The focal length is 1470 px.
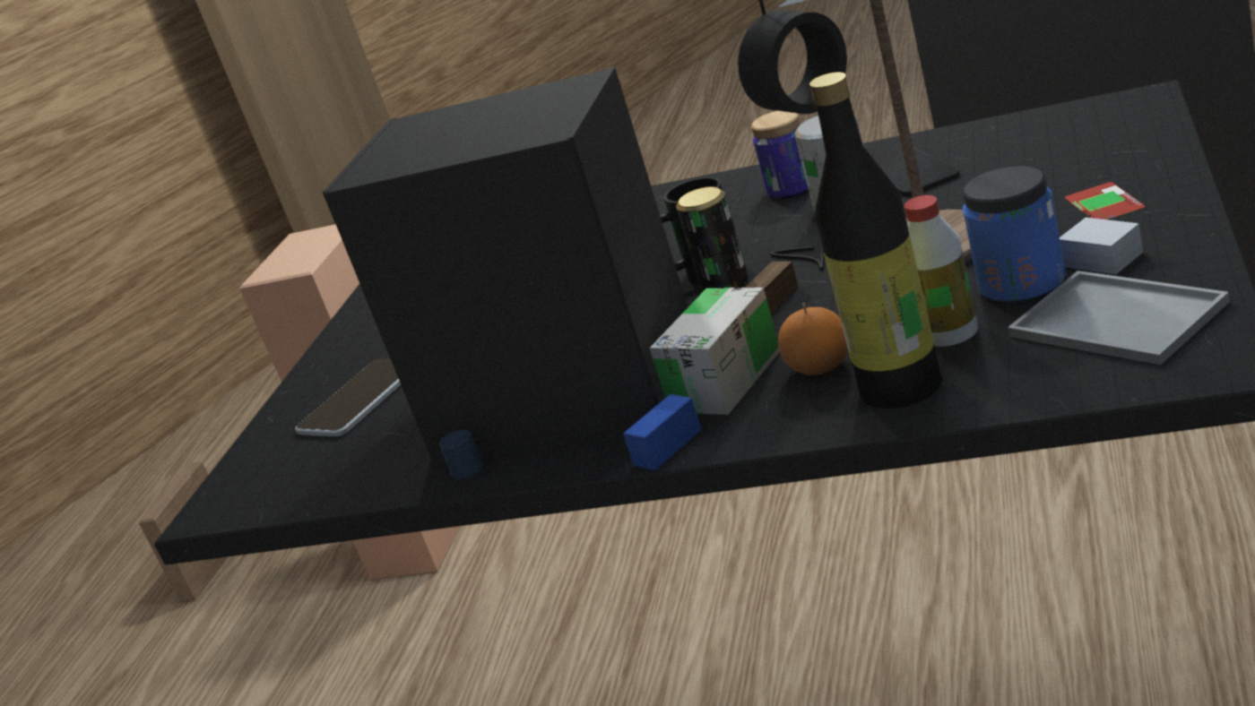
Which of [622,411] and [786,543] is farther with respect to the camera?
[786,543]

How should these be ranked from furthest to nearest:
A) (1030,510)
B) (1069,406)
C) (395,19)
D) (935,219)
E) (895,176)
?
(395,19) → (1030,510) → (895,176) → (935,219) → (1069,406)

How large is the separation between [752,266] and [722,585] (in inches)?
39.77

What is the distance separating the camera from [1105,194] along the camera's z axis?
158.4cm

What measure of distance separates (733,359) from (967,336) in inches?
8.75

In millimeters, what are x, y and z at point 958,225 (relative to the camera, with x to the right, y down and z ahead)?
(358, -138, 1592)

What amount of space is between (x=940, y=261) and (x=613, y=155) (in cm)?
32.4

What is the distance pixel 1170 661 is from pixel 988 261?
0.957m

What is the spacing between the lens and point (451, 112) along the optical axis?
149.2cm

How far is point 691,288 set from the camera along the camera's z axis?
168.4cm

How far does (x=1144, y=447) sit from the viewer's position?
2562mm

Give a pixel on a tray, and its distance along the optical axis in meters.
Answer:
(1120, 316), 1.345 meters

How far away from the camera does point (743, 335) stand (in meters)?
1.422

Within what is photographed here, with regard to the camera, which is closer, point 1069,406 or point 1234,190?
point 1069,406

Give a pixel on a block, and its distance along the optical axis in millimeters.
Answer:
(776,282), 1570 millimeters

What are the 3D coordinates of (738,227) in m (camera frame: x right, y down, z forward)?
(0.136, -0.154, 1.804)

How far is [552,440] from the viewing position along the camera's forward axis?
1.455m

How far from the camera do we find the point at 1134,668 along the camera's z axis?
2101 mm

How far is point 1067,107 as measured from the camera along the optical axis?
1837 millimetres
